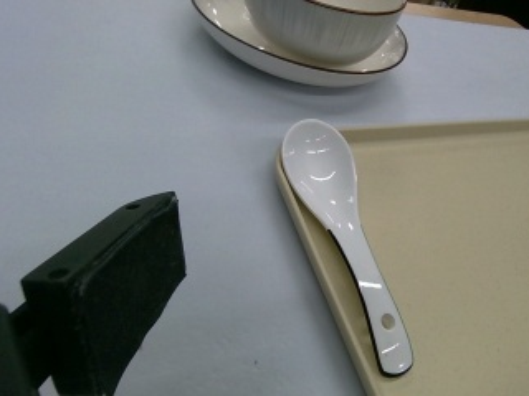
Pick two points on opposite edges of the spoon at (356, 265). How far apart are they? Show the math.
True size: about 13.7 cm
Endpoints: (302, 120), (397, 374)
Size in the image = sqrt((397 - 302)^2 + (374 - 120)^2) = 271 px
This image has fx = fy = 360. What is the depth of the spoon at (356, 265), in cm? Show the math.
Distance from the camera = focal length * true size / size in the image = 360 * 13.7 / 271 = 18.2 cm
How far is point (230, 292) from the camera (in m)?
0.155
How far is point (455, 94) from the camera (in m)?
0.337
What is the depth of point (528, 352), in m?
0.173
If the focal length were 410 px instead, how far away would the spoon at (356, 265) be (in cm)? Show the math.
Distance from the camera = focal length * true size / size in the image = 410 * 13.7 / 271 = 20.7 cm
